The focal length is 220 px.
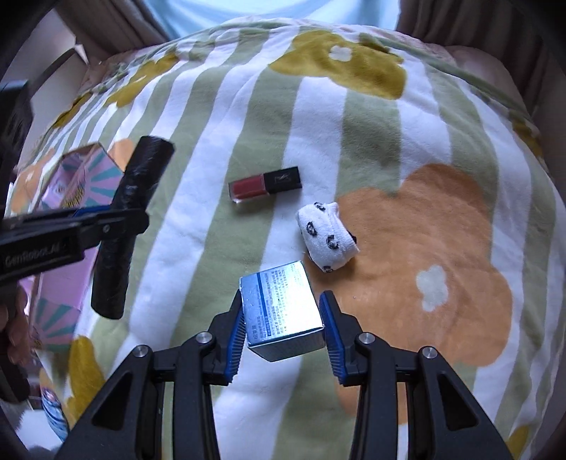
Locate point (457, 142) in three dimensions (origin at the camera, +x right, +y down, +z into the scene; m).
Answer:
(0.210, -0.119, 0.176)

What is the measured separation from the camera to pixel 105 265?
0.13 meters

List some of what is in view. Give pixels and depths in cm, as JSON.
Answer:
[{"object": "black cap", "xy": [285, 180], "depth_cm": 22.8}, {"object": "small silver-blue box", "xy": [281, 311], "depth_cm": 9.1}]

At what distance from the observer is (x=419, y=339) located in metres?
0.16

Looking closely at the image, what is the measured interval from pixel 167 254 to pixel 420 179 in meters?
0.31

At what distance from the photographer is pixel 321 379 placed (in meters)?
0.17

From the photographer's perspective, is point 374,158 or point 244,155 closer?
point 374,158

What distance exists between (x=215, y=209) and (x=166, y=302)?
126mm

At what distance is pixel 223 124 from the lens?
0.28 metres

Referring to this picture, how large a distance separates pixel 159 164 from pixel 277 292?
135 millimetres

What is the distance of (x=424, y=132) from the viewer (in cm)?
19.5

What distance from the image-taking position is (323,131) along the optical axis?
0.778 feet

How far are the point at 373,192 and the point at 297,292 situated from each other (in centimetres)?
17.4

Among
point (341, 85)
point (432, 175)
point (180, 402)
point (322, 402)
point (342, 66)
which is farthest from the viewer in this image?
point (342, 66)

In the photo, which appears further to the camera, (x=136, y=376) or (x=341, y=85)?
(x=341, y=85)

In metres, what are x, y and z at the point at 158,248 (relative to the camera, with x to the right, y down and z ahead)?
(-0.158, 0.009, 0.242)

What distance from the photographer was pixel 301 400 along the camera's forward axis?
163 millimetres

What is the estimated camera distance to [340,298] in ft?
0.65
